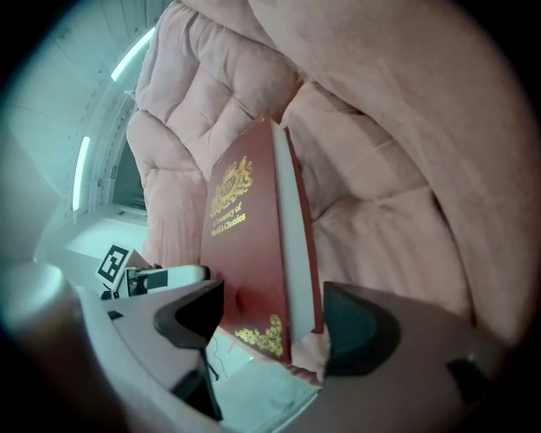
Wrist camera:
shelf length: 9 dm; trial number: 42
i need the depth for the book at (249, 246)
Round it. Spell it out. ten centimetres
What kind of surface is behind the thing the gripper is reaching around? Soft, tufted pinkish cushioning
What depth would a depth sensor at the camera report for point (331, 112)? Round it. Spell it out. nine centimetres
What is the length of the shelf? 9 dm
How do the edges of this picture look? Dark and rounded, with fisheye distortion
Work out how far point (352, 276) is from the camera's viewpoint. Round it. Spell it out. seven centimetres
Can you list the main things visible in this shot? A dark red book with gold decoration, a pink cushioned seat, gripper jaws, a black-and-white square marker and bright ceiling lights.
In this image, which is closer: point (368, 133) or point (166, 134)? point (368, 133)
